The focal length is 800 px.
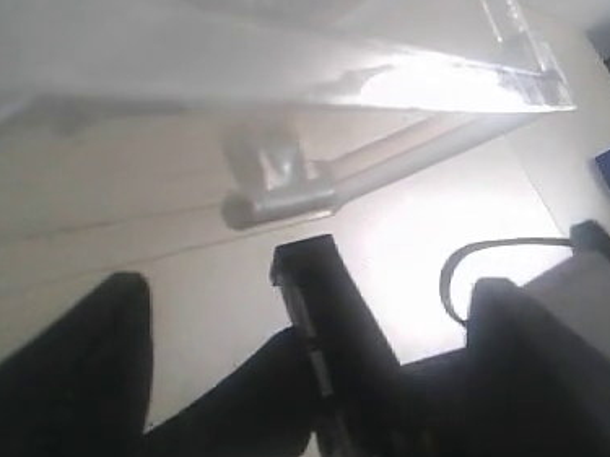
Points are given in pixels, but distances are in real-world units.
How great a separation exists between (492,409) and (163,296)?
26.8cm

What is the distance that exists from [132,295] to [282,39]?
0.154 ft

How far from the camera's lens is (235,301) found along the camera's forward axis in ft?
1.314

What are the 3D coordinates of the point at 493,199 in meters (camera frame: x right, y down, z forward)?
(0.186, -0.029, 0.782)

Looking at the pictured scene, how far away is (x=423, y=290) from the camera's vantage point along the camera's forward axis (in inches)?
22.26

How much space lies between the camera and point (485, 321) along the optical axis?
114mm

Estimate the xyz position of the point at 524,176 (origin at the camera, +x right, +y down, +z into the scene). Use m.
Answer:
(0.252, -0.060, 0.909)

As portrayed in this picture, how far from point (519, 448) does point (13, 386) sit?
60mm

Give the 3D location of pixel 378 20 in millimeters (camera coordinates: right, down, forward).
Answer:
(37, -106, 401)

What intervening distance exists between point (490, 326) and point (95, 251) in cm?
26.2

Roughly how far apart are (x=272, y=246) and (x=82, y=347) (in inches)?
13.96

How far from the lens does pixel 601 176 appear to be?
127.7 centimetres

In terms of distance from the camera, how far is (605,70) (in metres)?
1.993

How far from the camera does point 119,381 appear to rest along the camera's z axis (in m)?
0.103

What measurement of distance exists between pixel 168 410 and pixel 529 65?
22.2cm

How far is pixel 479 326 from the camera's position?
11.7cm

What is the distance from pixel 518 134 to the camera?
1.002 meters

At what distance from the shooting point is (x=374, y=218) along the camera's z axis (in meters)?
0.561
